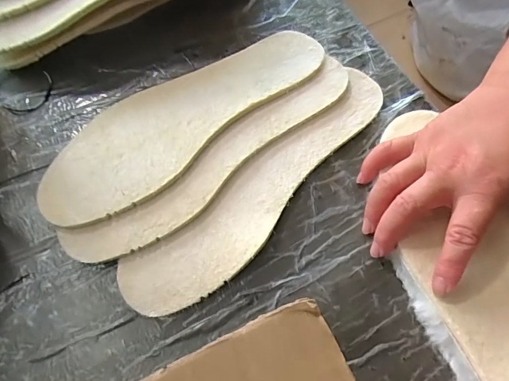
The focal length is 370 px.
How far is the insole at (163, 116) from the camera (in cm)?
32.2
